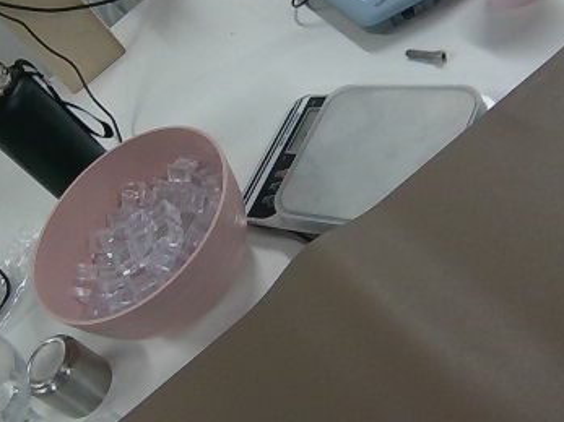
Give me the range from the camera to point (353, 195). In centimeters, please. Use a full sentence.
The z-distance from the camera to point (353, 195) is 59.6 cm.
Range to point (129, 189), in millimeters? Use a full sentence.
Measured from the camera, point (129, 189) is 682 mm away.
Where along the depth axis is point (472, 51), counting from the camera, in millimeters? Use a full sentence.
From where the picture was taken, point (472, 51) is about 677 mm away.
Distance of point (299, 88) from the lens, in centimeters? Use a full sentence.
Looking through the camera, point (299, 88) is about 76.5 cm away.
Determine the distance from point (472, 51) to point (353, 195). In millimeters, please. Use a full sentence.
The straight-line distance between point (472, 51) and point (353, 195) is 191 mm.
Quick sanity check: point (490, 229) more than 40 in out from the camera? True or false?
false
